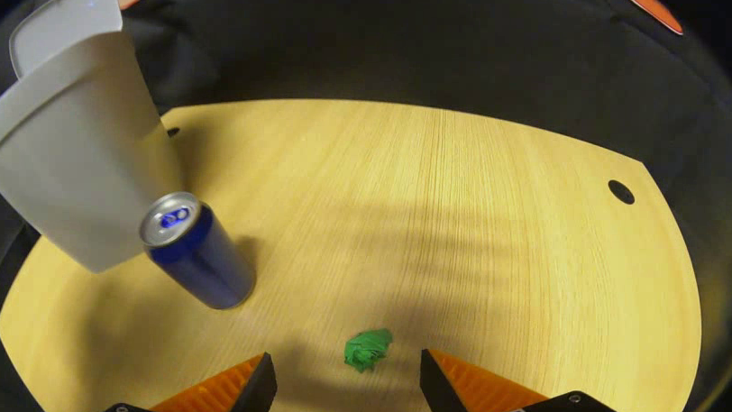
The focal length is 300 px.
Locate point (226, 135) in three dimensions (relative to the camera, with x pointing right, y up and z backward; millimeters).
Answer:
(-243, 154, -485)

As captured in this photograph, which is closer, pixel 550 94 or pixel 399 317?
pixel 399 317

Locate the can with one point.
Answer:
(198, 252)

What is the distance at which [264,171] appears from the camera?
379 millimetres

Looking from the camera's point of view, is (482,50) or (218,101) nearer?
(482,50)

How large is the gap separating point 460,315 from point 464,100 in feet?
1.517

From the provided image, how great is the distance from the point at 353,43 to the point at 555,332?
58.8cm

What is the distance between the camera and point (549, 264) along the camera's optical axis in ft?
0.819

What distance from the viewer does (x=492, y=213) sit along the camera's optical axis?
0.304 m

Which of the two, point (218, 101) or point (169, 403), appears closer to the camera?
point (169, 403)

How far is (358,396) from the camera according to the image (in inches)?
6.73

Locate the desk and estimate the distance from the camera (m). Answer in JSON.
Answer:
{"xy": [444, 209], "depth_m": 0.308}

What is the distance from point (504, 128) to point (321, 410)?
504 mm

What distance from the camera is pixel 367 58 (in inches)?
20.27

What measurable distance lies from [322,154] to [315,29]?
34.7cm

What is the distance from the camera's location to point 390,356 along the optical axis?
19.4cm

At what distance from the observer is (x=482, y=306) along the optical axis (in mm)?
221

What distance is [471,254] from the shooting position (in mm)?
262

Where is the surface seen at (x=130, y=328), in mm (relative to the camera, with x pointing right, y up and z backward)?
(-242, -133, -207)

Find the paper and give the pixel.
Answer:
[368, 350]
